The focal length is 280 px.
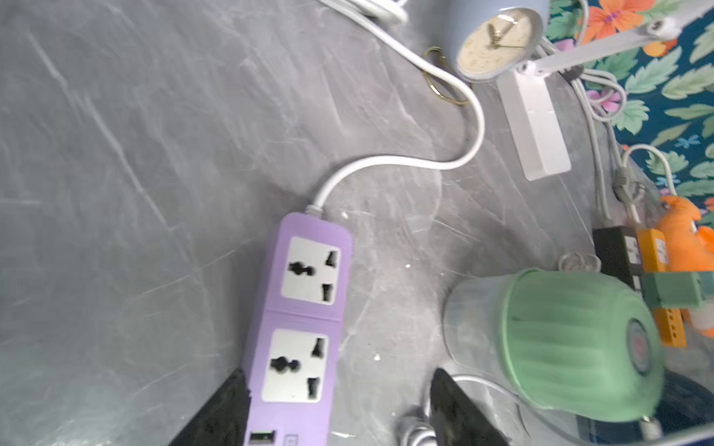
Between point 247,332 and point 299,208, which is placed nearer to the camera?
point 247,332

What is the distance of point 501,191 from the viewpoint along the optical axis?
1.057ft

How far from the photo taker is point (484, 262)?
284 millimetres

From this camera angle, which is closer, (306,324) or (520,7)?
(306,324)

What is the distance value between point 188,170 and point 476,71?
275mm

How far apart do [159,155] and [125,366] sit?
11.2 cm

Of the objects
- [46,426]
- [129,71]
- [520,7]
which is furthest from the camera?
[520,7]

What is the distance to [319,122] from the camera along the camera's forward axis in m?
0.22

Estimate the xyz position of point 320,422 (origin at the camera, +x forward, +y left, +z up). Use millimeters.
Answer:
(148, 20, -102)

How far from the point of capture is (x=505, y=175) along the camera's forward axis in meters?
0.33

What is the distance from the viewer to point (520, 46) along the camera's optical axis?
0.872 feet

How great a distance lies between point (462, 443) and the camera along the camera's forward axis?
71mm

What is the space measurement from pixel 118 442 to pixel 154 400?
0.02 m

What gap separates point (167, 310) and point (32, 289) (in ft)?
0.19

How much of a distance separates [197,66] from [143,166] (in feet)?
0.25

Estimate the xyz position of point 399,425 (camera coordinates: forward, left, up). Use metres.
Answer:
(0.202, -0.031, -0.140)

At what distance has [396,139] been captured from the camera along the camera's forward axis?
0.853ft

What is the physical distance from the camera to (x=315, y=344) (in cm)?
15.5

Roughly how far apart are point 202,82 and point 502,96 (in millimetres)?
343

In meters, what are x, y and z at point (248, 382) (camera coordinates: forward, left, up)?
(0.136, 0.055, -0.076)

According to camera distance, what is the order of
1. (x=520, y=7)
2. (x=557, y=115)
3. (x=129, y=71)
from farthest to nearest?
1. (x=557, y=115)
2. (x=520, y=7)
3. (x=129, y=71)

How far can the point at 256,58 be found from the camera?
20.7 centimetres

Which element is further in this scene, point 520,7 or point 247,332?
point 520,7
